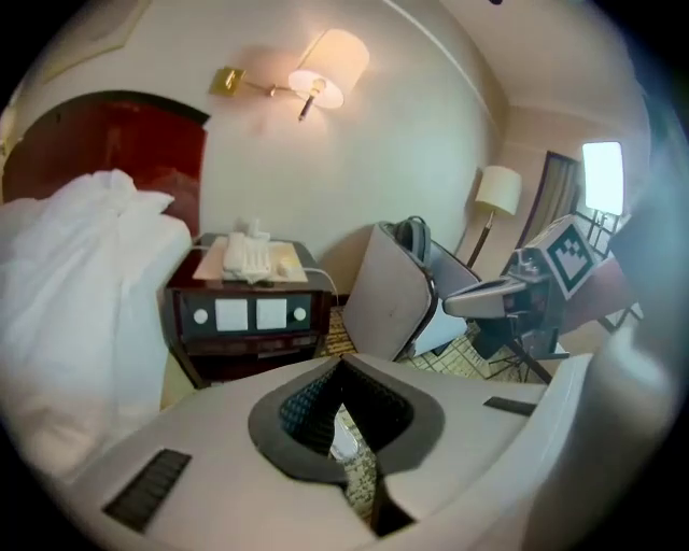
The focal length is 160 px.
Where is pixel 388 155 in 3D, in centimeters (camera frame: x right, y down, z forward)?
(27.7, -68.4, 82.4)

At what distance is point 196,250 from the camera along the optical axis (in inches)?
19.63

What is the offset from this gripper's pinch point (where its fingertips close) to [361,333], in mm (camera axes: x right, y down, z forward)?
(109, 307, 805)

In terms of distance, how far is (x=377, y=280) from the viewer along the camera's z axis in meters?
0.834

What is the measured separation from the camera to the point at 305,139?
0.628m

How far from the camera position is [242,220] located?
0.704 m

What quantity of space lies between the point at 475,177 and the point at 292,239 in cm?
185.3

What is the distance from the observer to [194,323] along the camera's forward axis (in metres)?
0.356

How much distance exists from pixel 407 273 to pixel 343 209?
51.5cm

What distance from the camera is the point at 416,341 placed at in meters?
0.654

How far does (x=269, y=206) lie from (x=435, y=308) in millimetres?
856

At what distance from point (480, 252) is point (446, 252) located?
39.92 inches

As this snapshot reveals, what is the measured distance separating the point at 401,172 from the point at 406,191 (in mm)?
138

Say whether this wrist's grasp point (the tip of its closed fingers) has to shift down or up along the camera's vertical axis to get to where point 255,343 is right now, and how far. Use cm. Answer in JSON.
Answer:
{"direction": "down", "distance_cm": 17.3}

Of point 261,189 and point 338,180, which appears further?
point 338,180

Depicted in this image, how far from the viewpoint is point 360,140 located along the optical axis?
72.2 cm

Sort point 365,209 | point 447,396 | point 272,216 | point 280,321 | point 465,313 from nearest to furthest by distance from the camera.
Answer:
point 447,396 → point 465,313 → point 280,321 → point 272,216 → point 365,209

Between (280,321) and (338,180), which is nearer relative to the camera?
(280,321)

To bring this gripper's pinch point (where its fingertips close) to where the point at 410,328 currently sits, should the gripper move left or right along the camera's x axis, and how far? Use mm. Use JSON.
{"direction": "right", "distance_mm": 271}

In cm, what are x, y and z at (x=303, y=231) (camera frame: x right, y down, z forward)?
(-20.9, -21.8, 87.1)

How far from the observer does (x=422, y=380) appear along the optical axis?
6.3cm

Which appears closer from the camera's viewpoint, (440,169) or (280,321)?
(280,321)

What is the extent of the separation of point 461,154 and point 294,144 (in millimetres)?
1372

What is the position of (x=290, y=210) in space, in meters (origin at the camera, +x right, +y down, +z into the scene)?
(-0.258, -0.311, 0.782)

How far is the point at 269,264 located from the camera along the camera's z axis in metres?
0.504

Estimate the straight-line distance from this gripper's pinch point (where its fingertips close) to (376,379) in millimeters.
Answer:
42

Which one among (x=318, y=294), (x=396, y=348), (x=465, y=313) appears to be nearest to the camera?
(x=465, y=313)
